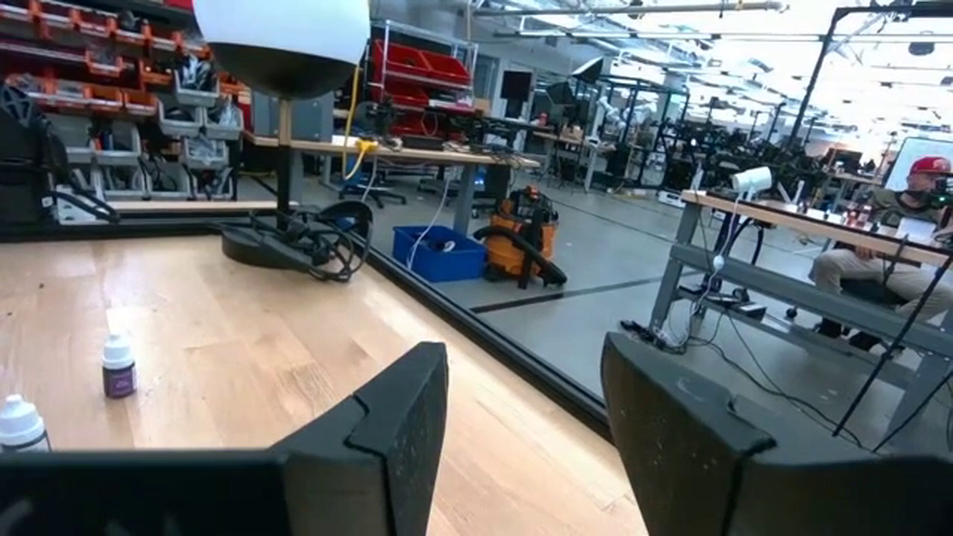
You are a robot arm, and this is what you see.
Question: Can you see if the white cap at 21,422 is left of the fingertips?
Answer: yep

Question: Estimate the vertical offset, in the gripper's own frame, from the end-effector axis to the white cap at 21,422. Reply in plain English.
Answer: In the gripper's own frame, the vertical correction needed to align with the white cap at 21,422 is 11.3cm down.

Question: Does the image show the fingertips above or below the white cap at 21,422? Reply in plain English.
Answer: The fingertips appear above the white cap at 21,422 in the image.

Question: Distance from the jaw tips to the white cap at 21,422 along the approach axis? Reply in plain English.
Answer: The gripper's remaining advance to be level with the white cap at 21,422 is 11.9cm.

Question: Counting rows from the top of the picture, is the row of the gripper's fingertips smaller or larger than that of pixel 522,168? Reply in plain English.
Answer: The row number is larger for the gripper's fingertips.

